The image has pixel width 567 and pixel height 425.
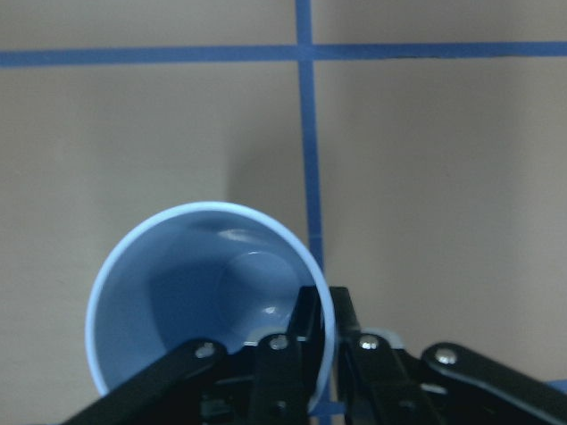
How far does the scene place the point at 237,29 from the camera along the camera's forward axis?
0.255 metres

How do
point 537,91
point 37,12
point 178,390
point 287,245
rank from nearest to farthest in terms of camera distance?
point 178,390, point 287,245, point 37,12, point 537,91

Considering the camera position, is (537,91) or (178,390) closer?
(178,390)

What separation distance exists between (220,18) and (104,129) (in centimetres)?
9.8

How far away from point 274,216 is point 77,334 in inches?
5.80

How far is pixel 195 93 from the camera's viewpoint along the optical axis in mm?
257

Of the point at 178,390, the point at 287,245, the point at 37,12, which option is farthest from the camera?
the point at 37,12

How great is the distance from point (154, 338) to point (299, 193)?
0.133m

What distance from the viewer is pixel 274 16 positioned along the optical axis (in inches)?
10.04

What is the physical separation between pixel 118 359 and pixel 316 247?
0.151m

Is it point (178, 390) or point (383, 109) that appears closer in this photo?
point (178, 390)

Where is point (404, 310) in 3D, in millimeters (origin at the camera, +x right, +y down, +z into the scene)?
(82, 66, 281)

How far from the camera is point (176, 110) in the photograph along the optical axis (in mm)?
258

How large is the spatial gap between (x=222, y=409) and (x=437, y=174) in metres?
0.216

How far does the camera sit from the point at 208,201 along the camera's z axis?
26.5 cm

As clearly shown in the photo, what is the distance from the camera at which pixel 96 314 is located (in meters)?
0.139

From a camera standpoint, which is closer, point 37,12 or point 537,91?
point 37,12

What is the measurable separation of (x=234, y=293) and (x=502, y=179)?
7.47 inches

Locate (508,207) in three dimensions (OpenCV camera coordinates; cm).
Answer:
(15.1, -0.3, 27.7)

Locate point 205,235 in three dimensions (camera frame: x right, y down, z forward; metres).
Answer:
(-0.034, 0.010, 0.185)

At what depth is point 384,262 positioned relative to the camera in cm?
27.6

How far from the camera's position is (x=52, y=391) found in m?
0.274

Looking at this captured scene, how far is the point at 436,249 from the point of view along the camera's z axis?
27.7cm
